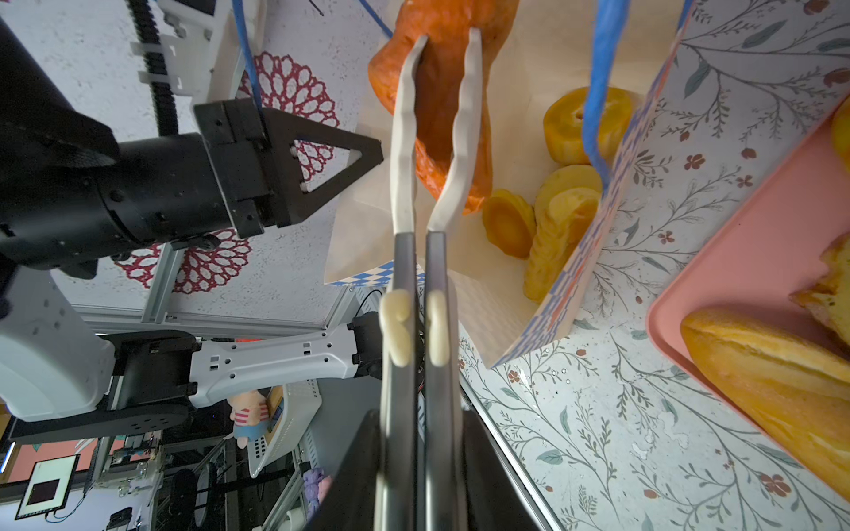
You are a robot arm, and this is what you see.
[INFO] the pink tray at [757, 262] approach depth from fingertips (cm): 17.3
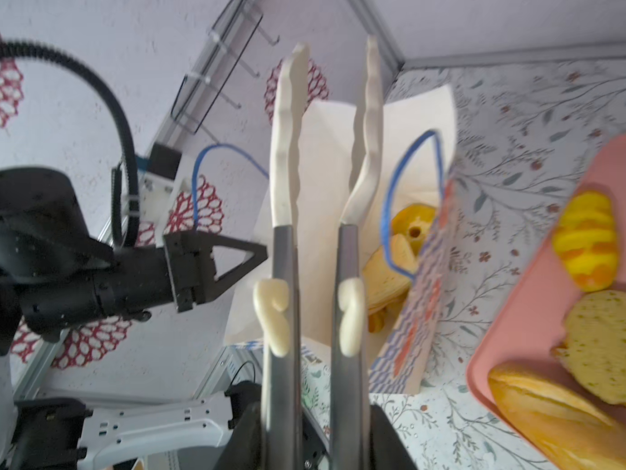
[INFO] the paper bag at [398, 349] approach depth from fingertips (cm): 16.2
